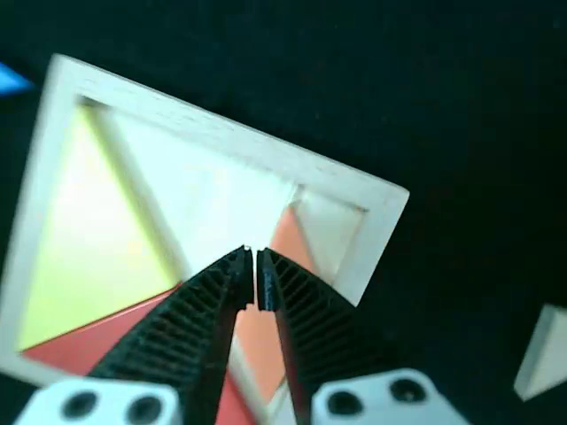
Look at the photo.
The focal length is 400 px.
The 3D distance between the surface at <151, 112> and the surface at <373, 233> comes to ninety-one millimetres.
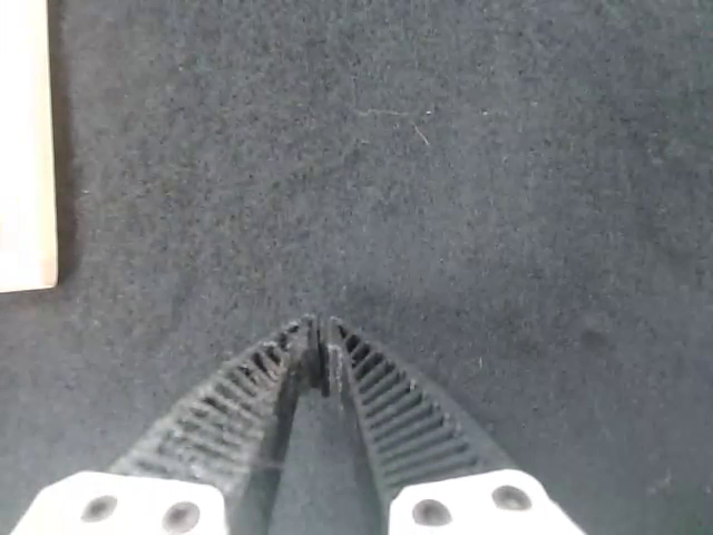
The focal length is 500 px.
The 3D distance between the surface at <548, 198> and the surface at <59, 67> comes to one hundred sixty-three millimetres.
